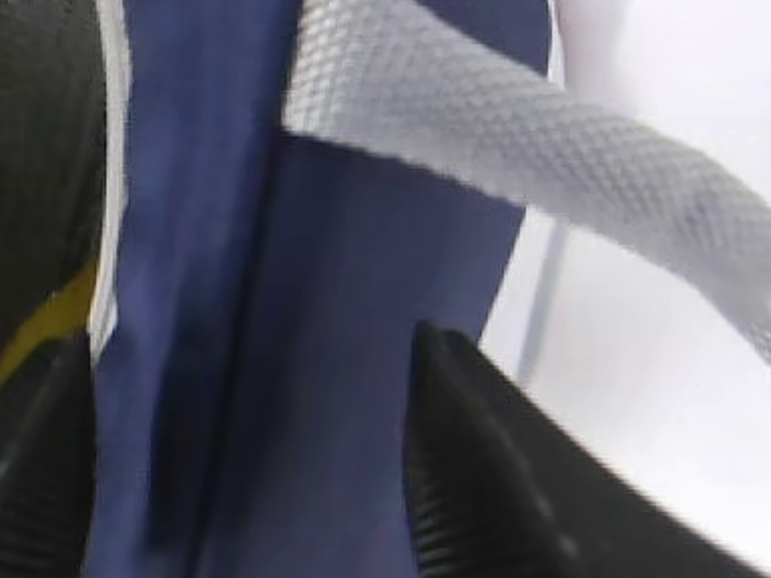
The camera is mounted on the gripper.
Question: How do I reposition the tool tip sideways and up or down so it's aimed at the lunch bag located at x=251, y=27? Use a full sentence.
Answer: In the plane at right angles to the fingers, the tool must move to align with the lunch bag located at x=251, y=27 by 1 millimeter to the right and 44 millimeters up.

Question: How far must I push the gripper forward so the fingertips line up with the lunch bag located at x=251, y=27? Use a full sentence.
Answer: The gripper's remaining advance to be level with the lunch bag located at x=251, y=27 is 8 millimeters.

